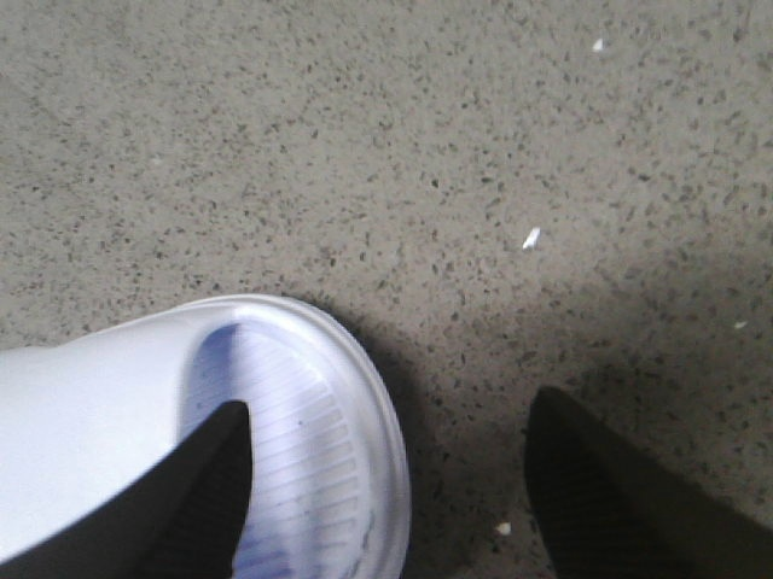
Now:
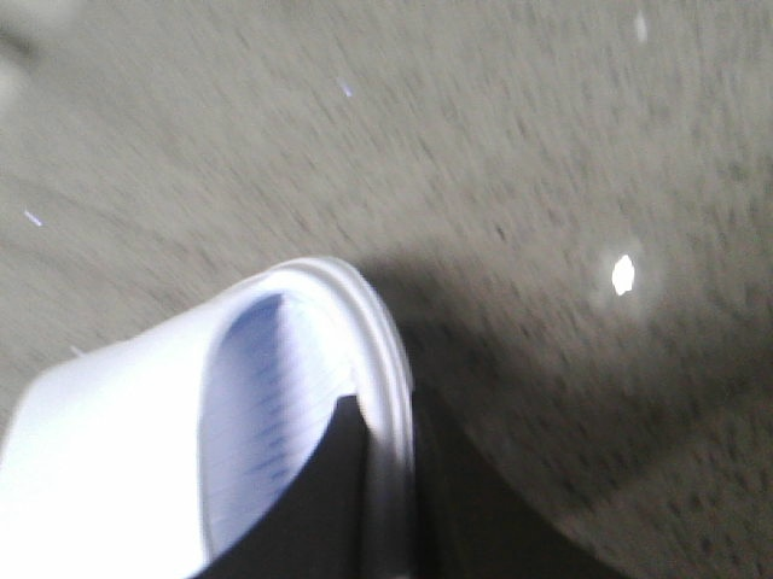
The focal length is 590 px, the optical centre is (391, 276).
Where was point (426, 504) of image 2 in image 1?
on the gripper
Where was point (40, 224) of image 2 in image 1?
out of view
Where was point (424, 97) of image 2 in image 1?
[393, 16]
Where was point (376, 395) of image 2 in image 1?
moved
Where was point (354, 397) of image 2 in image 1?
moved
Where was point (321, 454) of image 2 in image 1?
on the gripper
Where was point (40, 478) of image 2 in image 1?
out of view
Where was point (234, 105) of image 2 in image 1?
out of view
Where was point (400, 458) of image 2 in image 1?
moved
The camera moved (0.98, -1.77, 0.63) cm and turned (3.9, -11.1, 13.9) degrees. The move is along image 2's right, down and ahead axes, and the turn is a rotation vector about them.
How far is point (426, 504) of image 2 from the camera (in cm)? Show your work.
Same point in image 1: it moves with the camera, so can't triangulate
Depth by eye ≈ 7.5 cm
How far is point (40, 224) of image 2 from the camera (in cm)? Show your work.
Same point in image 1: out of view, so can't triangulate
Depth by eye ≈ 39.1 cm
